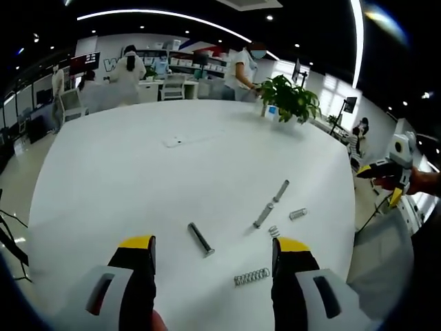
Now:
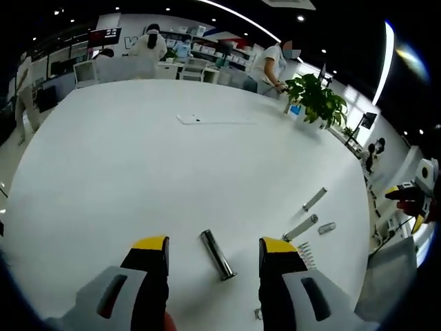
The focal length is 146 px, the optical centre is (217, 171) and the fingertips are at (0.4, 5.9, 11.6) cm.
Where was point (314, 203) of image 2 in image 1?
[282, 193]
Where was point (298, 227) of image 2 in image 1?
[262, 214]
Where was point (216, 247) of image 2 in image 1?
[199, 234]
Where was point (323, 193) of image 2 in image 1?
[287, 184]
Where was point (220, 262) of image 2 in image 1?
[204, 244]
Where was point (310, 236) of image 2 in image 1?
[280, 221]
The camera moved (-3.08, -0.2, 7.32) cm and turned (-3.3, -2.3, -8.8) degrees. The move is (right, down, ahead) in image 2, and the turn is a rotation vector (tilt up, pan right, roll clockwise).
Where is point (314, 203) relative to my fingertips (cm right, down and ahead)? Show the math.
Same point in image 1: (282, 193)
Lens distortion: too large to triangulate
Depth by eye ≈ 21.5 cm
Right of the camera ≈ 17.5 cm
Down from the camera ≈ 5.6 cm
From the fingertips = (right, down, depth) − fingertips = (17.5, 5.6, 21.5) − (0.4, 5.9, 11.6) = (17.1, -0.3, 9.9) cm
Between the fingers? no
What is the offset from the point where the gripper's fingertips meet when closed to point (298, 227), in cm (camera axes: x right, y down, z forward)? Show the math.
Same point in image 1: (262, 214)
Lens distortion: too large to triangulate
Depth by eye ≈ 15.5 cm
Right of the camera ≈ 10.4 cm
Down from the camera ≈ 7.0 cm
From the fingertips = (right, down, depth) − fingertips = (10.4, 7.0, 15.5) − (0.4, 5.9, 11.6) = (10.0, 1.1, 3.9) cm
Between the fingers? no
